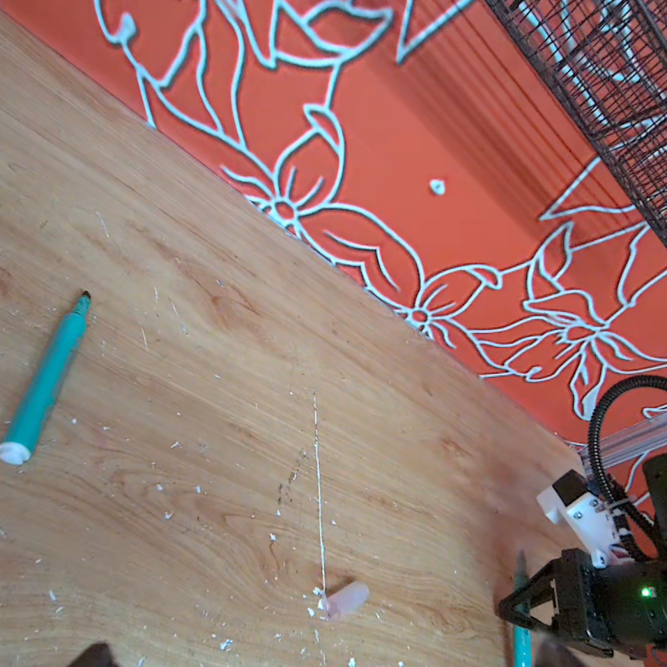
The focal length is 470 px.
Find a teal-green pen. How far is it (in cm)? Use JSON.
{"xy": [30, 419], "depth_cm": 25.9}
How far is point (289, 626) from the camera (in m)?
0.318
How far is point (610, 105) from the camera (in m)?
0.449
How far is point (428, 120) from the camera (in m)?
0.477
